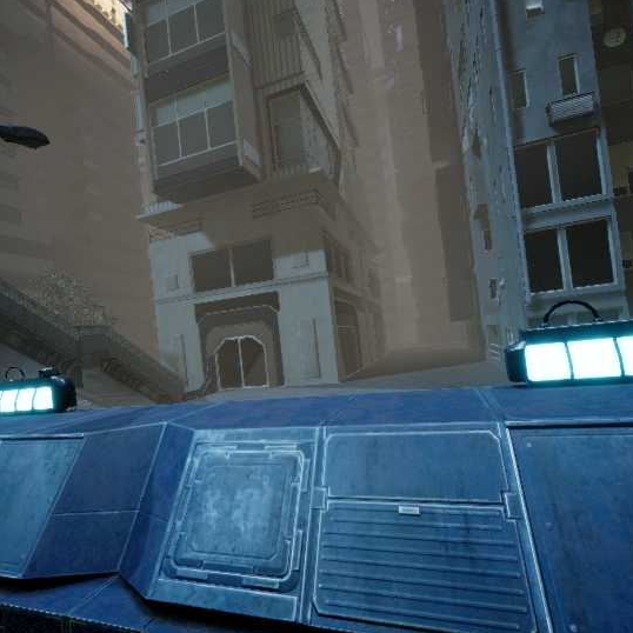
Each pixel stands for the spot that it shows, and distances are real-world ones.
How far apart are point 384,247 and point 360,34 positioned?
43129 mm

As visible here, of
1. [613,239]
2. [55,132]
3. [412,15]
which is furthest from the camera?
[412,15]

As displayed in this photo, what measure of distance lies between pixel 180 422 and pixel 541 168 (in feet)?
50.4

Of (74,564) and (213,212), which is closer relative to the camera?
(74,564)

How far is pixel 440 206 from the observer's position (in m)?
30.5

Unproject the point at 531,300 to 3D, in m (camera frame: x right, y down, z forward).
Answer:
(7.33, -0.51, 13.30)

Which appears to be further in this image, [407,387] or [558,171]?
[407,387]

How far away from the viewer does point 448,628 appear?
4.81ft

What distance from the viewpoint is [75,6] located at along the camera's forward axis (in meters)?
42.0

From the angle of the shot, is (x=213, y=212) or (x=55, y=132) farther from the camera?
(x=55, y=132)

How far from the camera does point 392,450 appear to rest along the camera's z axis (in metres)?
1.98

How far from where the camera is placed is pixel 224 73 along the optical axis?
20719mm

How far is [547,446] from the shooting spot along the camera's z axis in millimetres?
1785

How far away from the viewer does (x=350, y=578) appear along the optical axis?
1.67 meters

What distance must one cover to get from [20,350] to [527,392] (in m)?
15.6

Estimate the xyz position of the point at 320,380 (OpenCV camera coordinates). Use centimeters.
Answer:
(19, 369, 2131)

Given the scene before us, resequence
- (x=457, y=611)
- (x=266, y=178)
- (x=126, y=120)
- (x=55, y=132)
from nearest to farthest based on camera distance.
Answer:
(x=457, y=611) → (x=266, y=178) → (x=55, y=132) → (x=126, y=120)

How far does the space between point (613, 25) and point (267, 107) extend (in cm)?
1626

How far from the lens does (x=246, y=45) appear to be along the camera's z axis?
22.6 metres

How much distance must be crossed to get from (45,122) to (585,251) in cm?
5362

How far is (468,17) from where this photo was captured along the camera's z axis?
58.5 ft

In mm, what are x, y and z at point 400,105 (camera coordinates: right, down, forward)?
(14637, -37033, 69008)

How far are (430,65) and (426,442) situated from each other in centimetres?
3649
